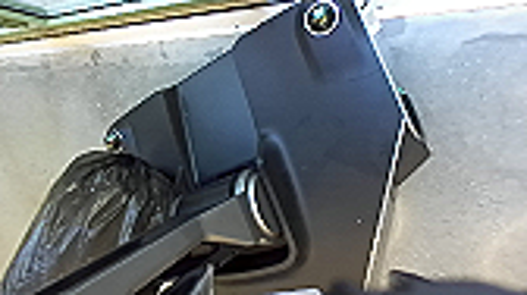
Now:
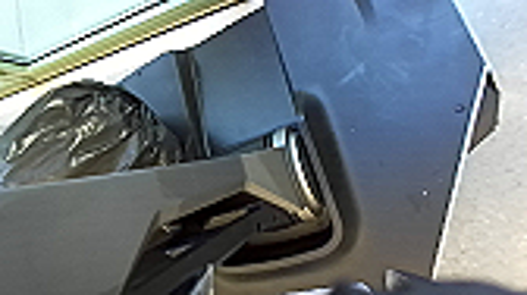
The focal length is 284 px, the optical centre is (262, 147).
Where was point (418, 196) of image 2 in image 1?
[354, 224]
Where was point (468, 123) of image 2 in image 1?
[390, 166]
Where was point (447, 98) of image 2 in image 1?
[374, 145]
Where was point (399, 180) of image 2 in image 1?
[340, 210]
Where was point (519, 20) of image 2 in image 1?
[471, 39]
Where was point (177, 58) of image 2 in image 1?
[165, 97]
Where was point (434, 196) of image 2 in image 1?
[366, 224]
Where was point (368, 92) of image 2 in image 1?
[315, 137]
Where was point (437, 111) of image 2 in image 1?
[367, 155]
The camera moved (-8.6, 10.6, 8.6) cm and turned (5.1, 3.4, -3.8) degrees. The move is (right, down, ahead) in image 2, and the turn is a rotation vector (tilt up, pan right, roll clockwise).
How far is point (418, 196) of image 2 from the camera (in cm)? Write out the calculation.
Match in image 1: (354, 224)
Lens distortion: small
Corrected for the turn = (354, 224) rotated by (-5.1, -3.4, 3.8) degrees = (332, 256)
Disparity in x = 332 - 418 = -86 px
Pixels from centre = 332 - 262 = 70 px
Depth = (focal length * move right - pixels from centre * move ahead) / disparity = (284 * (-8.6) - 70 * 8.6) / (-86) = (-2442.4 - 602) / (-86) = -3044.4 / (-86) = 35.4 cm
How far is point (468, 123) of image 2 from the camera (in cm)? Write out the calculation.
Match in image 1: (390, 166)
Lens distortion: small
Corrected for the turn = (390, 166) rotated by (-5.1, -3.4, 3.8) degrees = (369, 199)
Disparity in x = 369 - 468 = -99 px
Pixels from centre = 369 - 262 = 107 px
Depth = (focal length * move right - pixels from centre * move ahead) / disparity = (284 * (-8.6) - 107 * 8.6) / (-99) = (-2442.4 - 920.2) / (-99) = -3362.6 / (-99) = 34.0 cm
